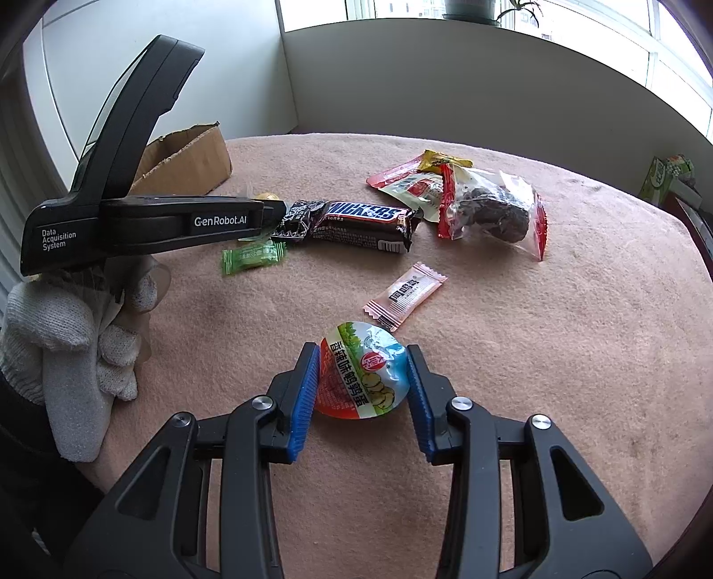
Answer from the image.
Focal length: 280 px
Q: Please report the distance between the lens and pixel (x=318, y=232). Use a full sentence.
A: Along the camera's viewing axis, pixel (x=318, y=232) is 0.177 m out.
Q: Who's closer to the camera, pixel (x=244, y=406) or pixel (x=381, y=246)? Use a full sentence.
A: Of pixel (x=244, y=406) and pixel (x=381, y=246), the shallower in depth is pixel (x=244, y=406).
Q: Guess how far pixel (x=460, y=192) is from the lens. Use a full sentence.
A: Pixel (x=460, y=192) has a depth from the camera of 0.160 m.
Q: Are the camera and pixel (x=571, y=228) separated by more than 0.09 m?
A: yes
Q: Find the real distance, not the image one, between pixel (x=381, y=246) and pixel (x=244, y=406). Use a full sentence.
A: The distance from pixel (x=381, y=246) to pixel (x=244, y=406) is 0.124 m.
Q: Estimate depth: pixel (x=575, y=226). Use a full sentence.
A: Pixel (x=575, y=226) sits 0.174 m from the camera.
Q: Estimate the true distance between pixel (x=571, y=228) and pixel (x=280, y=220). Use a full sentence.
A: The distance of pixel (x=571, y=228) from pixel (x=280, y=220) is about 0.234 m.
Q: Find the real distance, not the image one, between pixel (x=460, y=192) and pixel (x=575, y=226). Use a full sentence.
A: Measured in 3D, the distance from pixel (x=460, y=192) to pixel (x=575, y=226) is 0.119 m.
